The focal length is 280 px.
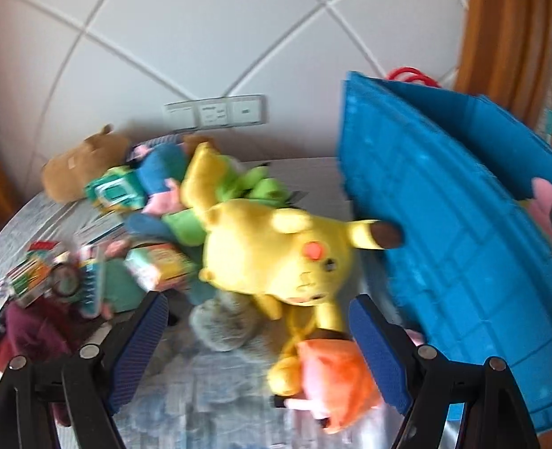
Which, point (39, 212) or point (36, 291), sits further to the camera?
point (39, 212)

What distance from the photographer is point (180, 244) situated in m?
0.476

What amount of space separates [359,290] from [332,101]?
20.45 inches

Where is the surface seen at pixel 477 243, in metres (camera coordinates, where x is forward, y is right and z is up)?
(0.212, 0.195, -0.018)

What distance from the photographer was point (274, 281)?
0.364 metres

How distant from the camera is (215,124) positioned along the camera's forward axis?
0.687 m

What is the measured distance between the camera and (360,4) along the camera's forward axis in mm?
508

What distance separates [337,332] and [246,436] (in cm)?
20.3

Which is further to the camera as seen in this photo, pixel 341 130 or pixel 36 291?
pixel 341 130

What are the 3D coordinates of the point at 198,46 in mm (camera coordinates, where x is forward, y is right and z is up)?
(537, -176, 426)

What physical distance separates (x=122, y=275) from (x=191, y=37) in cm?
54.4

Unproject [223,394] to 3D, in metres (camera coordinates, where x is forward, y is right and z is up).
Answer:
(0.336, -0.071, -0.245)

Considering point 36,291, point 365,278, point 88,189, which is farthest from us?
point 88,189

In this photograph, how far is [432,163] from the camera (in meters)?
0.267

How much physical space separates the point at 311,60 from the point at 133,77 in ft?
1.487

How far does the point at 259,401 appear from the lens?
332 mm

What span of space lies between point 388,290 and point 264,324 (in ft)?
0.776

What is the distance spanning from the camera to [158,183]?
1.668ft

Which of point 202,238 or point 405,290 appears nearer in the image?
point 405,290

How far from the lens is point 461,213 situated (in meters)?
0.232

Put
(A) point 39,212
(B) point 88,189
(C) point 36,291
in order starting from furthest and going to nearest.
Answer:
(A) point 39,212 > (B) point 88,189 > (C) point 36,291

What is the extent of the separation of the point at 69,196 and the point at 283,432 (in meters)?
0.715

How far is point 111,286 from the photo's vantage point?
36.0 cm
